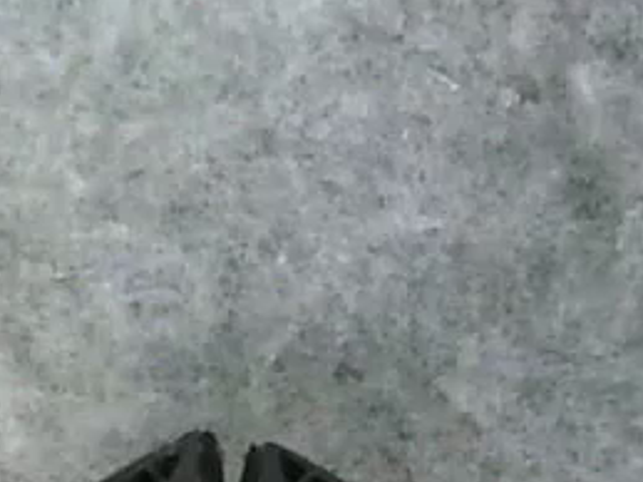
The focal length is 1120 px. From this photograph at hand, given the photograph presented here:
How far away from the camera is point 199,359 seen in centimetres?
13.8

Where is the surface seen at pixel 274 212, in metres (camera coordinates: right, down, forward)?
(-0.006, -0.004, 0.142)

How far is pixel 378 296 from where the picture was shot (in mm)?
142

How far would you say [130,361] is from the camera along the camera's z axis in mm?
137

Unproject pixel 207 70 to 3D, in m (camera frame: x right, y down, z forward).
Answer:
(-0.015, -0.022, 0.143)

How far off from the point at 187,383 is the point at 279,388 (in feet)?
0.038

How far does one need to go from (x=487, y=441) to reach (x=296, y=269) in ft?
0.107

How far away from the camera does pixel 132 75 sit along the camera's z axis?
14.2 centimetres

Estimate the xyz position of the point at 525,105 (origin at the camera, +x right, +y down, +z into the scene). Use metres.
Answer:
(0.027, -0.018, 0.148)

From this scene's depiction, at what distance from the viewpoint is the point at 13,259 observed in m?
0.137

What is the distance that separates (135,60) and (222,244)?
0.084 ft

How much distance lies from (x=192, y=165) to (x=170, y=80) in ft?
0.037

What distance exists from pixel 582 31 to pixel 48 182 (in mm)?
72

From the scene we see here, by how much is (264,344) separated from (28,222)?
3.3 centimetres

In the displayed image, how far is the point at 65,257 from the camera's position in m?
0.138

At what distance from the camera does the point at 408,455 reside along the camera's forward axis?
14.0 cm

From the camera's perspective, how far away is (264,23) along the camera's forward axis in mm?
145

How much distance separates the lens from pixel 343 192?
14.3 cm
